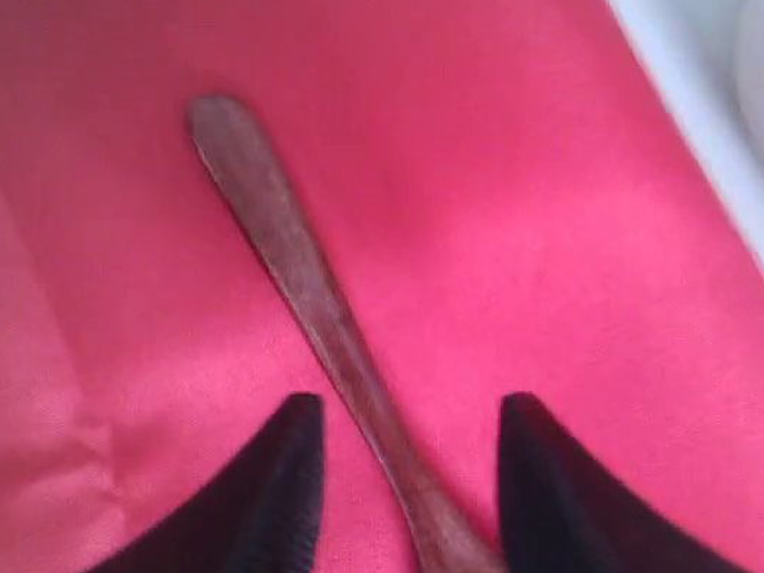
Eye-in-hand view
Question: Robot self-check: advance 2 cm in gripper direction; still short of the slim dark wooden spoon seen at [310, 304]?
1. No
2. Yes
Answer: 2

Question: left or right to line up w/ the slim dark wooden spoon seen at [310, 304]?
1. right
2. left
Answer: 2

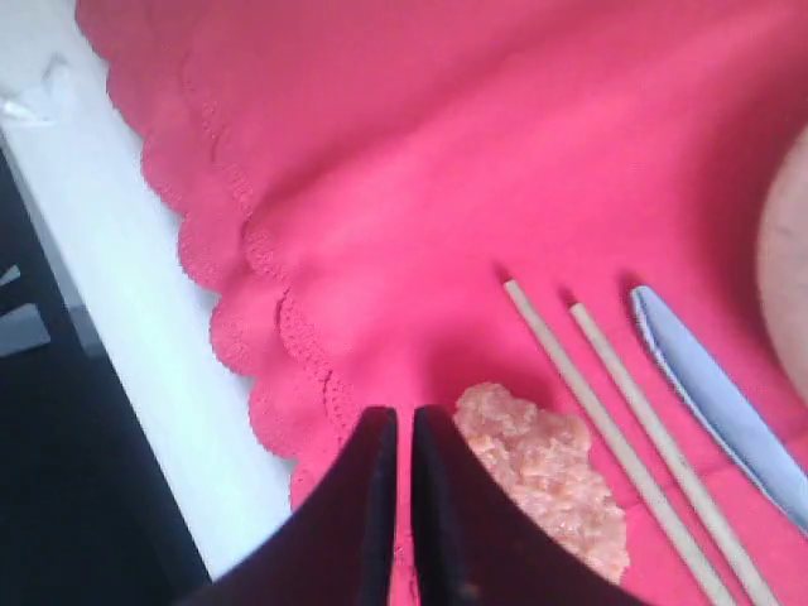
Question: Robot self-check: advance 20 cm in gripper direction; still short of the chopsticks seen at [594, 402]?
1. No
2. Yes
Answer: 1

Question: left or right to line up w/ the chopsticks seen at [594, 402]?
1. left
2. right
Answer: 2

